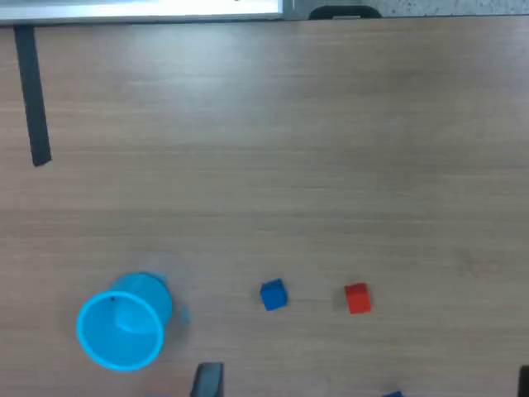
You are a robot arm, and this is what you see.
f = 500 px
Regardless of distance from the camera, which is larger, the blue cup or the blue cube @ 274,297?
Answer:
blue cup
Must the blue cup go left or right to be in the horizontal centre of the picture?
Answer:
right
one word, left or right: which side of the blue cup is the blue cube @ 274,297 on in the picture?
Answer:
right
